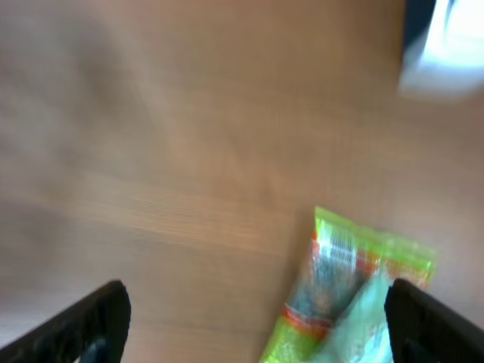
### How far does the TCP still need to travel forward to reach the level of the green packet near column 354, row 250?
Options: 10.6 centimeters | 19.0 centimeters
19.0 centimeters

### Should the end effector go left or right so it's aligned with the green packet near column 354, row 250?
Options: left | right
right

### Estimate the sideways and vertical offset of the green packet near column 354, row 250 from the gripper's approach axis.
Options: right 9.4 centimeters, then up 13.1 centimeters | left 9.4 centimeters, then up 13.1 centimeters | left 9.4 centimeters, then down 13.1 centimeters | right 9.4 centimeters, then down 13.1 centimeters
right 9.4 centimeters, then down 13.1 centimeters

